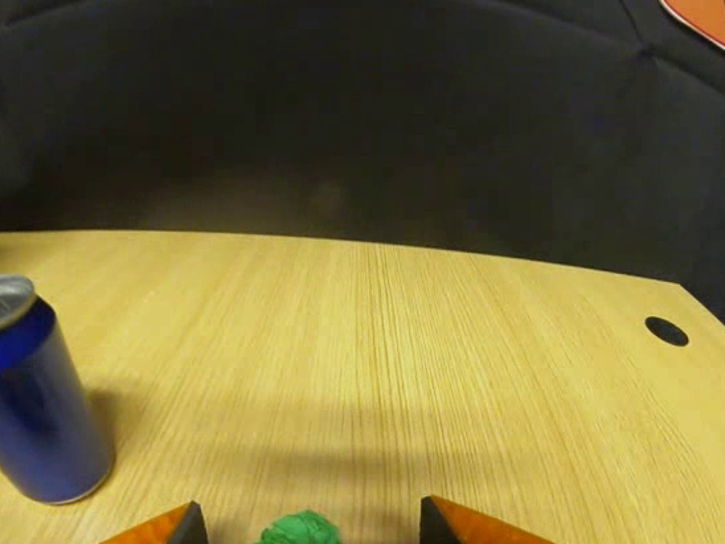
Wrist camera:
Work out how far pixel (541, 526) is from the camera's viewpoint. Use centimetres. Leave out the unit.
17.0
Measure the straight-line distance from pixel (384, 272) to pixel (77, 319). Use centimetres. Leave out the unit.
29.8
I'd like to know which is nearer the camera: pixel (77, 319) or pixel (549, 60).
pixel (77, 319)
